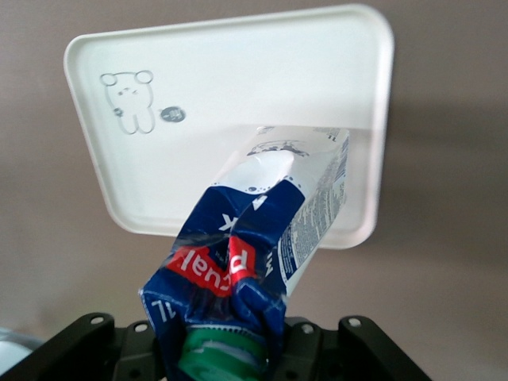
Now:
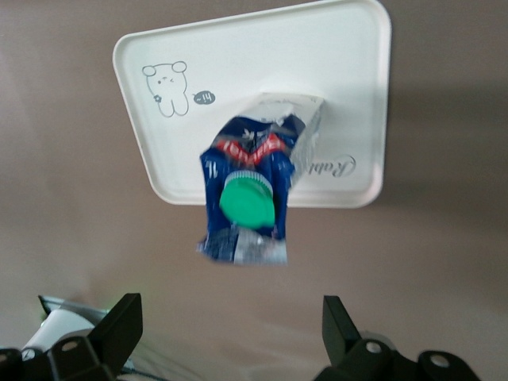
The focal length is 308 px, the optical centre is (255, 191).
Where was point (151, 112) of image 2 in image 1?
[110, 127]
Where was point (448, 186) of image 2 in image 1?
[450, 229]
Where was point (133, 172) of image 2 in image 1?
[90, 194]
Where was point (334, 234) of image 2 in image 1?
[318, 275]
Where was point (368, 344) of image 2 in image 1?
on the gripper
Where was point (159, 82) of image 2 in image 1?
[121, 93]
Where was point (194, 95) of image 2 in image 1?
[160, 111]
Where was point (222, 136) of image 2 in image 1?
moved
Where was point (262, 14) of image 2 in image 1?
[242, 21]
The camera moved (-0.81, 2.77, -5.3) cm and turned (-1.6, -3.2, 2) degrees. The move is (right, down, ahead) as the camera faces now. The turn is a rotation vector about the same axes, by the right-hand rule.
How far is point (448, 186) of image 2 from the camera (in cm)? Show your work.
Match in image 1: (450, 229)
Lens distortion: small
Without the rotation = (450, 229) rotated by (1.6, 3.2, -2) degrees = (476, 214)
Shift in x = 476 - 448 = 28 px
Pixels from centre = 476 - 255 = 221 px
Depth = (focal length * move right - pixels from centre * move ahead) / shift = (308 * (-0.81) - 221 * (-5.3)) / 28 = (-249.48 - (-1171.3)) / 28 = 921.82 / 28 = 32.9 cm
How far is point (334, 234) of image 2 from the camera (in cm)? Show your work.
Match in image 1: (318, 275)
Lens distortion: small
Without the rotation = (318, 275) rotated by (1.6, 3.2, -2) degrees = (338, 264)
Shift in y = 264 - 234 = 30 px
Pixels from centre = 264 - 191 = 73 px
Depth = (focal length * move down - pixels from centre * move ahead) / shift = (308 * 2.77 - 73 * (-5.3)) / 30 = (853.16 - (-386.9)) / 30 = 1240.06 / 30 = 41.3 cm
